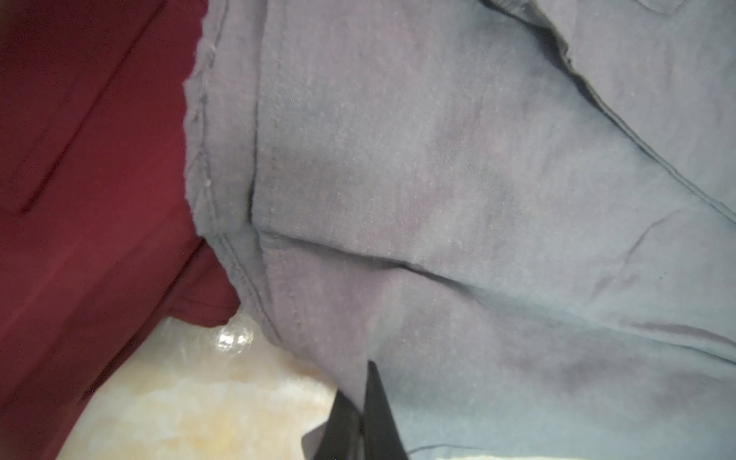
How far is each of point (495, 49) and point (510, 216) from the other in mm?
70

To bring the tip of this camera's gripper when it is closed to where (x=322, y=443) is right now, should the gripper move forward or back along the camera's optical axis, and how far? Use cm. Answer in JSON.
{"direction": "back", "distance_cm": 3.4}

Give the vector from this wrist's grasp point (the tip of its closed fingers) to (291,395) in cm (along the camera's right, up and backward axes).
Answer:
(-3.1, -2.2, -2.7)

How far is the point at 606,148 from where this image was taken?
13.1 cm

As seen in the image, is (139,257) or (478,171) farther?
(478,171)

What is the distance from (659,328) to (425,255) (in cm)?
14.6

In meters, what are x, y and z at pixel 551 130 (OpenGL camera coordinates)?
(0.093, 0.045, -0.123)

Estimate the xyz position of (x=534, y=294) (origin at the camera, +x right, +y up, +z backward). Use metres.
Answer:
(0.083, -0.028, -0.121)

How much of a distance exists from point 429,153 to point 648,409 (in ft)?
0.565

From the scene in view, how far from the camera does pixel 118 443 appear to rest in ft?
0.365

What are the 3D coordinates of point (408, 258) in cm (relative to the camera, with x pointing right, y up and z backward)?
(2.1, -1.1, -10.6)

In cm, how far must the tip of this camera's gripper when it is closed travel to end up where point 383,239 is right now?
4.9

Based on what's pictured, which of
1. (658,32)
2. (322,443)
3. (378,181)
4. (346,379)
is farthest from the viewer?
(658,32)

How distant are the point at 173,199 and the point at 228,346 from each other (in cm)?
6.5

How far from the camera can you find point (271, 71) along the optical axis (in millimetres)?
88

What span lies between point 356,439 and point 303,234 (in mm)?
63

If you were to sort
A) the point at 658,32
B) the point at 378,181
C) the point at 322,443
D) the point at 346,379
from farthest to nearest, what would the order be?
the point at 658,32, the point at 378,181, the point at 346,379, the point at 322,443

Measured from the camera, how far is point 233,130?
9.0 cm

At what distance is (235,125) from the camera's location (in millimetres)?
90

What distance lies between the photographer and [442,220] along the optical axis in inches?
4.30

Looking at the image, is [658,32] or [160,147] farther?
[658,32]

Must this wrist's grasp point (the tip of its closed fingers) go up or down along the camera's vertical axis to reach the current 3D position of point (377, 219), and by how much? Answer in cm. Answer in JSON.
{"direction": "up", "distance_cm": 5.5}

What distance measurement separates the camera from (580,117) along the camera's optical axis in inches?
5.00

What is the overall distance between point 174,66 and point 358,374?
0.389ft

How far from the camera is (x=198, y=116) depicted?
87 millimetres

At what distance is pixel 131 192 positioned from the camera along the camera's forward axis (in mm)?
87
